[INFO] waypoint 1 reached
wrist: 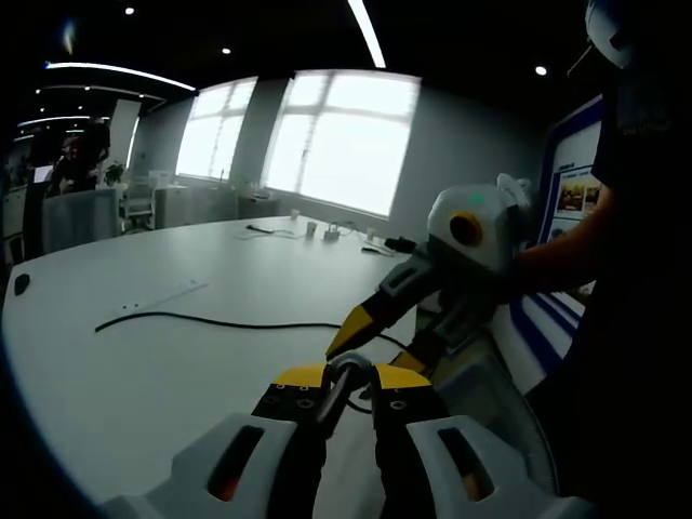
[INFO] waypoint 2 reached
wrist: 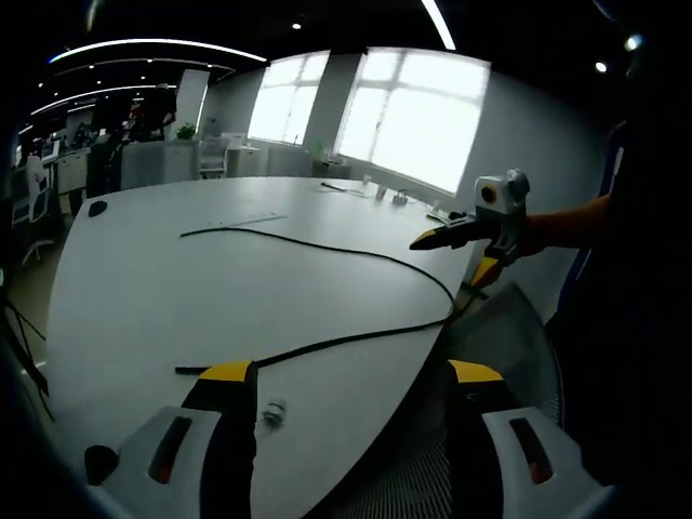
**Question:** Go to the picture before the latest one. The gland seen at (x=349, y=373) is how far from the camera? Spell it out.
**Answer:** Eleven centimetres

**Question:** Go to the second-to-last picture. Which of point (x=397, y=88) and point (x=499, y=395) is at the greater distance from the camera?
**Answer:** Point (x=397, y=88)

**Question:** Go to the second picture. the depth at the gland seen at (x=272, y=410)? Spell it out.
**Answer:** Twenty-one centimetres

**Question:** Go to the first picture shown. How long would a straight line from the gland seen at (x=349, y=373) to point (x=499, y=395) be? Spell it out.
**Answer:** Twenty-five centimetres

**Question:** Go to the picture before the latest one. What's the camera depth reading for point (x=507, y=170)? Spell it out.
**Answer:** One hundred eighty-five centimetres

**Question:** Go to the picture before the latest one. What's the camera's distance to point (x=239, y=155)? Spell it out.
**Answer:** Two hundred ninety-five centimetres

